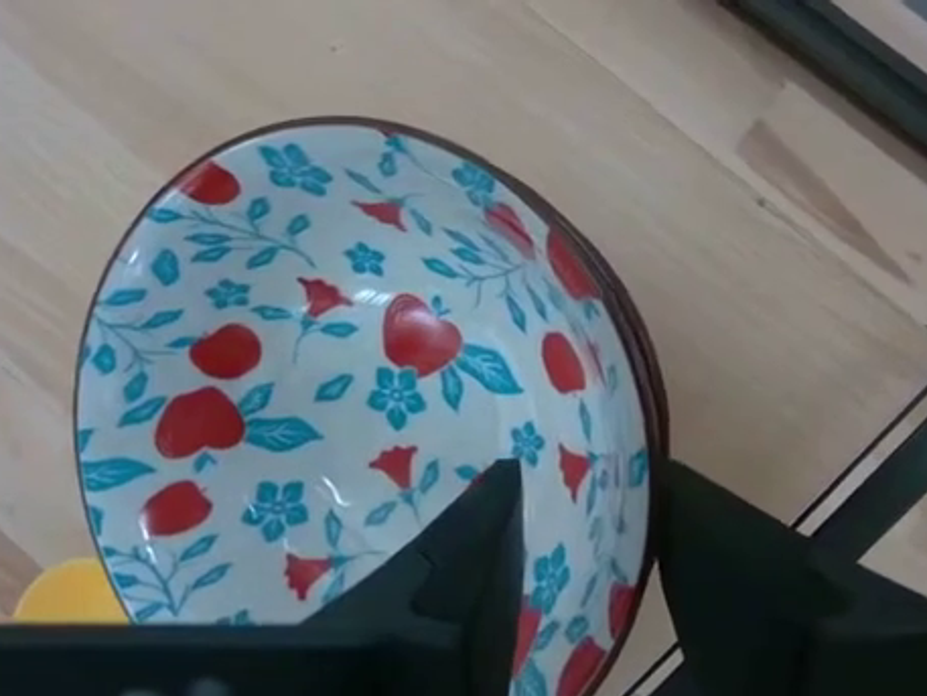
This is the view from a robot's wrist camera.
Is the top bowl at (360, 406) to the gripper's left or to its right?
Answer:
Left
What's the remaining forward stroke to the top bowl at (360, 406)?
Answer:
48mm
